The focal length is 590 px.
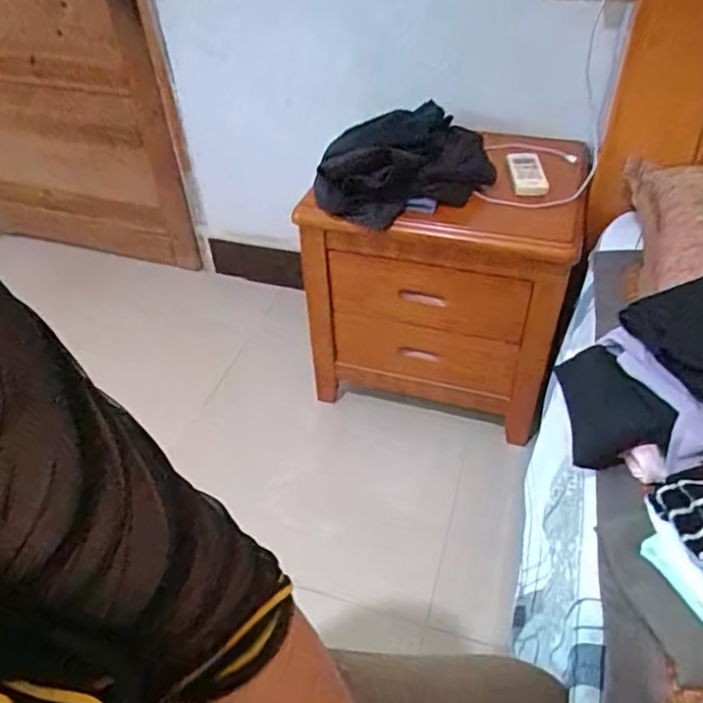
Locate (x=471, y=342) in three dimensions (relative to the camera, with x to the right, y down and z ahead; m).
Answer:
(0.222, -0.017, 1.091)

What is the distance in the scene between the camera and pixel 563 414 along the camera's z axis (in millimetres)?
803

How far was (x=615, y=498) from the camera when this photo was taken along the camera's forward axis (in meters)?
0.589

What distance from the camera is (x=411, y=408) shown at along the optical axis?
1319 mm

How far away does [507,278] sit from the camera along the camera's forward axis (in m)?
0.971

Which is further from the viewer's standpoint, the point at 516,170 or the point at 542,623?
the point at 516,170

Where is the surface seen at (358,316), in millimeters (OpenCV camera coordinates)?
(14, -68, 1156)

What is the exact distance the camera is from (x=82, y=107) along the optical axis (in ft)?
5.373

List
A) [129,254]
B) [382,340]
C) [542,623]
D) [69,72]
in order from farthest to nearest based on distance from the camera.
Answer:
[129,254] > [69,72] > [382,340] > [542,623]

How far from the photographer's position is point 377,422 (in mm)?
1366

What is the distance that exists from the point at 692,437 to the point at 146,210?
1.613m

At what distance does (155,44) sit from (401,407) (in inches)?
41.94

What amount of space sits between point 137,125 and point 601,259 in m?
1.306

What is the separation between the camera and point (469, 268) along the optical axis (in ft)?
3.235

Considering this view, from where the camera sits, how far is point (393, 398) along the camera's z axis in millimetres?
1318

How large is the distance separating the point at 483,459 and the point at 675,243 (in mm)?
650

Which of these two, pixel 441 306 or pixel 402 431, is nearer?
pixel 441 306

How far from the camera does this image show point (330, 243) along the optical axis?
1.056 metres

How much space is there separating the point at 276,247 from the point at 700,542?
1.298 metres

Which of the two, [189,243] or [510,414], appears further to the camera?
[189,243]

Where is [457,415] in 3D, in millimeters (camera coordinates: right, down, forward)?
(227, 138, 1270)

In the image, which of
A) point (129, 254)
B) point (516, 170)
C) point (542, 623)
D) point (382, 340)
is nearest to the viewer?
point (542, 623)

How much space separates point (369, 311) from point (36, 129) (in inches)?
48.05
